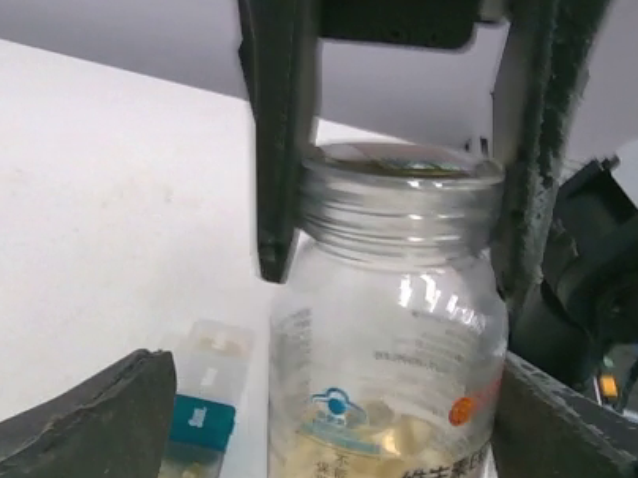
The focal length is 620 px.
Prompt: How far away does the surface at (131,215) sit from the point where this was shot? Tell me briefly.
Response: Looking through the camera, the surface at (131,215) is about 48.0 centimetres away.

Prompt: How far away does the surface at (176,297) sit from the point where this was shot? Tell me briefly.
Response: Looking through the camera, the surface at (176,297) is about 42.6 centimetres away.

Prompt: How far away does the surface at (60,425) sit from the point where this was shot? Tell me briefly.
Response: Looking through the camera, the surface at (60,425) is about 9.4 centimetres away.

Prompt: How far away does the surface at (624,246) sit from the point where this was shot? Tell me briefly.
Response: Looking through the camera, the surface at (624,246) is about 33.0 centimetres away.

